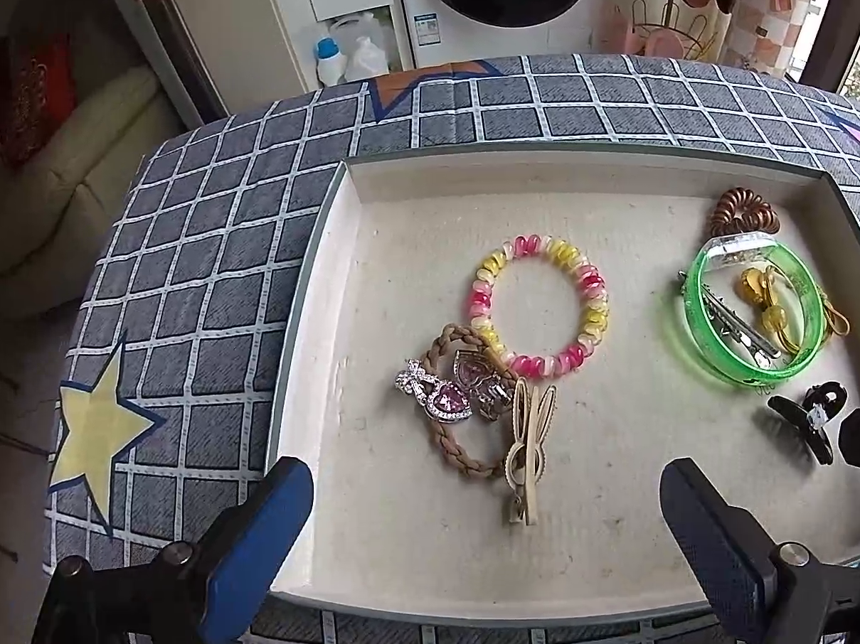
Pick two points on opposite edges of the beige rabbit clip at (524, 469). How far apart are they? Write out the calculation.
Real size ≈ 5.5 cm
Edges: (517, 522), (536, 385)
Size in pixels = √((536 - 517)² + (522 - 385)²) = 138 px
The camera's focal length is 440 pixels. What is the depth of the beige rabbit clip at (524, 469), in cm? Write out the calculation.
Distance from the camera = focal length · real size / size in pixels = 440 · 5.5 / 138 = 17.5 cm
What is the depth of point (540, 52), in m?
1.136
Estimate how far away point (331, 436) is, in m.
0.180
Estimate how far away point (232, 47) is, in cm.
70.6
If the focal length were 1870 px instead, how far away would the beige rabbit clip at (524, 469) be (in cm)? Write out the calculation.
Distance from the camera = focal length · real size / size in pixels = 1870 · 5.5 / 138 = 74.5 cm
